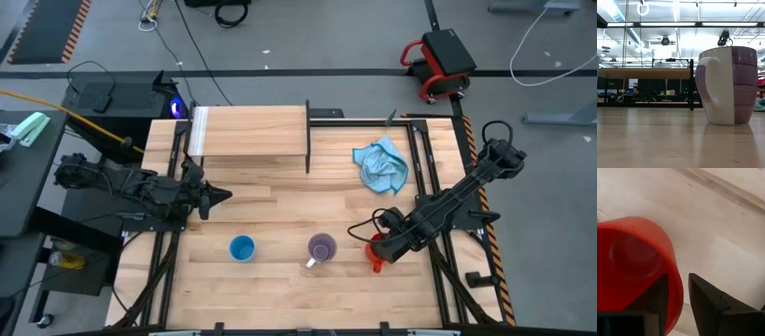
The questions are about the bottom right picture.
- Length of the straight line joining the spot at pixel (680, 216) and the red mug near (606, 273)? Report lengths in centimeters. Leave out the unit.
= 10
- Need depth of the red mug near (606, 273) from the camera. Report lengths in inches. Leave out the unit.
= 6
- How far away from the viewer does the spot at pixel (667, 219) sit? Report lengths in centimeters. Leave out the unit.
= 16
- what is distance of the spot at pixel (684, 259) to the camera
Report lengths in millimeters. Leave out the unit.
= 179
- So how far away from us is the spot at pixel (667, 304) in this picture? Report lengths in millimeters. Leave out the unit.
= 88
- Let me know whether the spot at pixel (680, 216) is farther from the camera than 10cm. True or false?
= true
